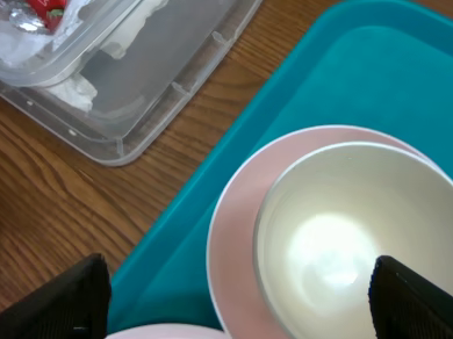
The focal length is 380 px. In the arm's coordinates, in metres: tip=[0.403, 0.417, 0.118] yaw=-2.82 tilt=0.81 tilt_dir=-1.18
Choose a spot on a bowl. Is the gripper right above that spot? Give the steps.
Bowl: pixel (379, 185)
Spot straight below the gripper: (250, 280)
Gap right in the picture ≈ 0.055 m
Gap up in the picture ≈ 0.038 m
Picture right, in the arm's axes = (cos(yaw), sin(yaw)) = (cos(-2.82), sin(-2.82)) = (-0.949, -0.316)
Picture up, in the arm's axes = (-sin(yaw), cos(yaw)) = (0.316, -0.949)
Move = gap right × picture right + gap up × picture up = 0.055 × (-0.949, -0.316) + 0.038 × (0.316, -0.949) = (-0.040, -0.053) m
Goal = tip + move = (0.403, 0.417) + (-0.040, -0.053) = (0.363, 0.364) m
Distance to move = √((-0.040)² + (-0.053)²) = 0.066 m
Lined up (within 0.02 m)? 0.066 ≥ 0.02, so no
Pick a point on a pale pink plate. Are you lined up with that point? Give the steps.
Pale pink plate: pixel (247, 321)
Spot straight below the gripper: (250, 280)
Gap right in the picture ≈ -0.001 m
Gap up in the picture ≈ -0.016 m
Picture right, in the arm's axes = (cos(yaw), sin(yaw)) = (cos(-2.82), sin(-2.82)) = (-0.949, -0.316)
Picture up, in the arm's axes = (-sin(yaw), cos(yaw)) = (0.316, -0.949)
Move = gap right × picture right + gap up × picture up = -0.001 × (-0.949, -0.316) + (-0.016) × (0.316, -0.949) = (-0.004, 0.015) m
Goal = tip + move = (0.403, 0.417) + (-0.004, 0.015) = (0.399, 0.432) m
Distance to move = √((-0.004)² + 0.015²) = 0.016 m
Lined up (within 0.02 m)? 0.016 < 0.02, so yes
